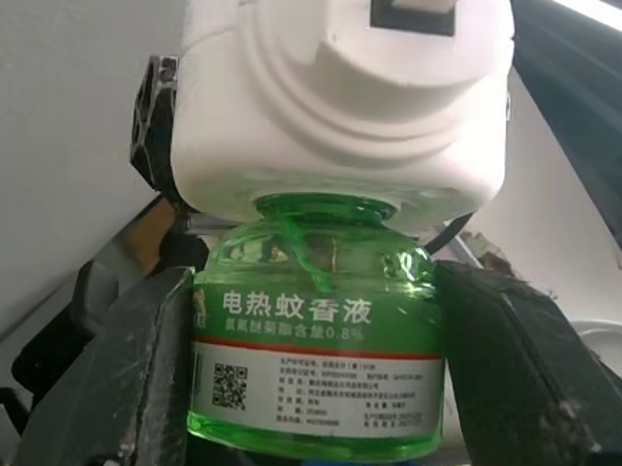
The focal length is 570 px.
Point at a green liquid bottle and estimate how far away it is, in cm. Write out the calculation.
Location: (316, 323)
Endpoints: (314, 460), (324, 198)
Size in the image = sqrt((324 - 314)^2 + (460 - 198)^2) = 262 px
True size: about 4.1 cm
Depth = focal length * true size / size in the image = 570 * 4.1 / 262 = 8.9 cm
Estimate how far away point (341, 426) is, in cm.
8.3
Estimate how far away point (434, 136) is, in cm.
8.6
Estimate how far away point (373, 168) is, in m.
0.086
